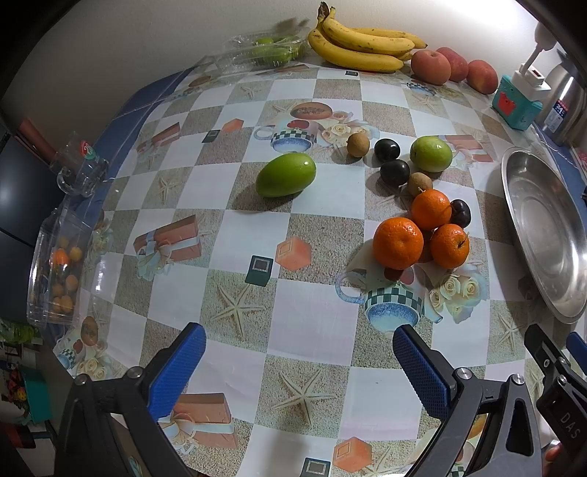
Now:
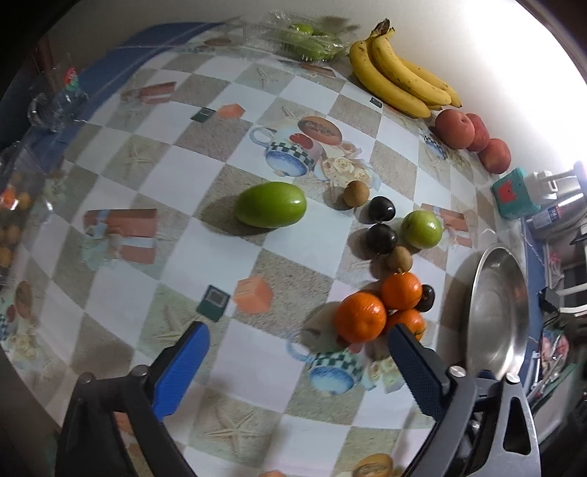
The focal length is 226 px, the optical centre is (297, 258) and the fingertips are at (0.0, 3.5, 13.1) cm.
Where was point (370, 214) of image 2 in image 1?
[378, 158]
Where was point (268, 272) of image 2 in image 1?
[302, 231]
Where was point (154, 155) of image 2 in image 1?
[181, 178]
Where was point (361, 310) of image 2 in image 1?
[391, 229]
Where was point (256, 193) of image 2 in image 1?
[268, 169]
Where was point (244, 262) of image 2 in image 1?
[279, 228]
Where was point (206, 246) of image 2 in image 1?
[243, 226]
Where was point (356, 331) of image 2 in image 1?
[394, 251]
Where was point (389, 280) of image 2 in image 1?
[414, 203]
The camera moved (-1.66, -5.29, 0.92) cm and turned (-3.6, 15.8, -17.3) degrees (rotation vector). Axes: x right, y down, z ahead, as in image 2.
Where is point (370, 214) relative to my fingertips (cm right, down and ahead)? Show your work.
In image 1: (378, 158)
Lens distortion: too large to triangulate
Depth by eye ≈ 20.7 cm
Right of the camera ≈ 7.1 cm
Down from the camera ≈ -4.3 cm
From the fingertips = (right, down, depth) − fingertips = (7.1, -4.3, 20.7) − (0.0, 3.5, 13.1) = (7.1, -7.8, 7.6) cm
If I closed now, would that point be between the fingertips? no
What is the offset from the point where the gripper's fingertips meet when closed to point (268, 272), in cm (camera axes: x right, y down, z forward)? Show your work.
In image 1: (302, 231)
Lens distortion: small
Without the rotation = (302, 231) rotated by (3.6, -15.8, 17.3) degrees = (250, 209)
Shift in y = 209 − 272 = -63 px
Pixels from centre = 209 − 258 = -49 px
Depth = (focal length × move down − pixels from centre × move ahead) ÷ shift = (226 × (-5.29) − (-49) × 0.92) ÷ (-63) = (-1195.54 − (-45.08)) ÷ (-63) = -1150.46 ÷ (-63) = 18.3 cm
Right of the camera = (x − centre x) × depth ÷ focal length = (268 − 297) × 18.3 ÷ 226 = -2.3 cm
Down from the camera = (y − centre y) × depth ÷ focal length = (272 − 258) × 18.3 ÷ 226 = 1.1 cm
From the fingertips = (right, down, depth) − fingertips = (-2.3, 1.1, 18.3) − (0.0, 3.5, 13.1) = (-2.3, -2.4, 5.2) cm
If I closed now, would that point be between the fingertips? no
